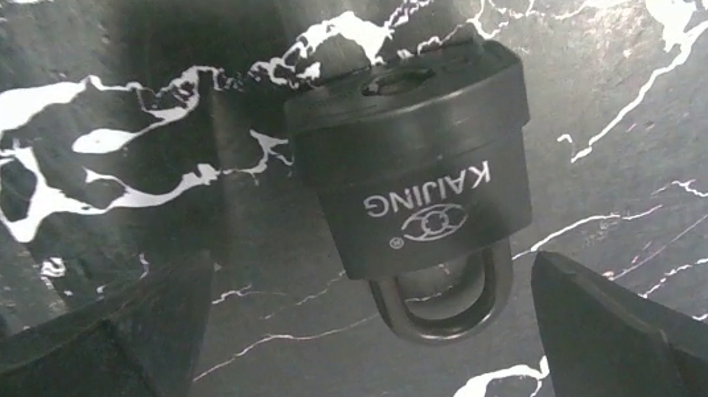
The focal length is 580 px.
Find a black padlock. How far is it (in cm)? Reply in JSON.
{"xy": [404, 127], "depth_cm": 12.6}
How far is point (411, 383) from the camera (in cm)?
20.0
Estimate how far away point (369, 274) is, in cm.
14.6
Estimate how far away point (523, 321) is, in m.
0.196
